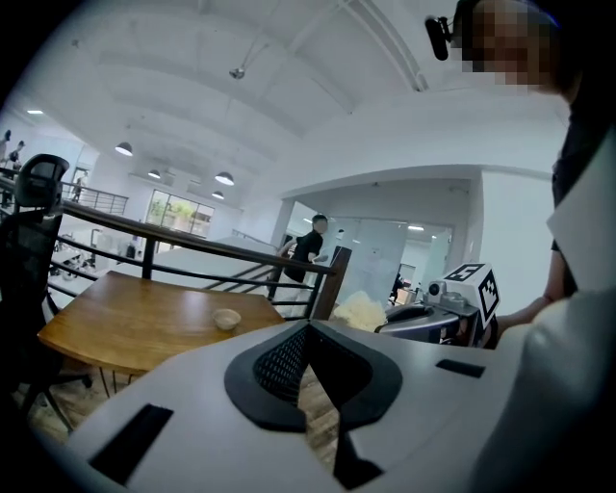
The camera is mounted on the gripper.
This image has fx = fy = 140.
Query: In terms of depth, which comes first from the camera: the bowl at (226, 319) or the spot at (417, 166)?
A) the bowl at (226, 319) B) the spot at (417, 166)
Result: A) the bowl at (226, 319)
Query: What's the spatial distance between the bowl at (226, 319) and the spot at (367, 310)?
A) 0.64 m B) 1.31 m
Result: A) 0.64 m
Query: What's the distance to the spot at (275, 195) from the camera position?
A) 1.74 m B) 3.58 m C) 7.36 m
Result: B) 3.58 m
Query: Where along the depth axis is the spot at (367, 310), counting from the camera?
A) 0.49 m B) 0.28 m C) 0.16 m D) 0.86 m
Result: C) 0.16 m
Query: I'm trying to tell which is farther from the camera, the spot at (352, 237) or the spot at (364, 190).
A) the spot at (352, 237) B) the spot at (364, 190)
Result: A) the spot at (352, 237)
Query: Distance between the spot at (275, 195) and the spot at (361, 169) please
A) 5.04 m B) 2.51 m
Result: B) 2.51 m
